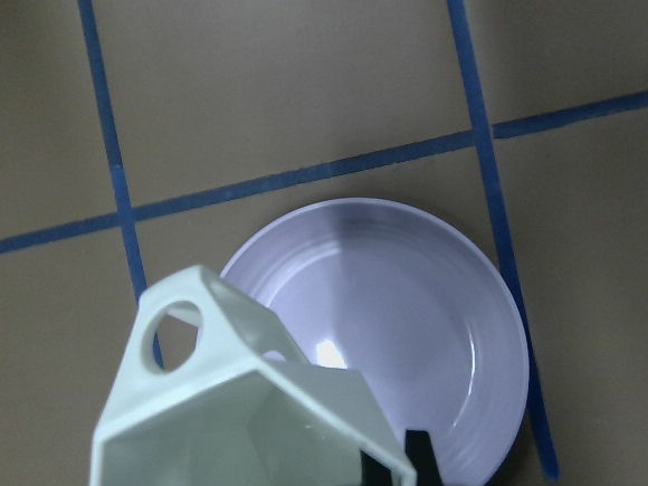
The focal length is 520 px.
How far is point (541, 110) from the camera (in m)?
0.311
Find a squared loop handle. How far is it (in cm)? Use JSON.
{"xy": [169, 331], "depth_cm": 34.5}
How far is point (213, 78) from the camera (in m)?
0.333
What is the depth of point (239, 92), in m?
0.332
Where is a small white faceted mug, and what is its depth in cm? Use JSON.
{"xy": [228, 430], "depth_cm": 17.1}
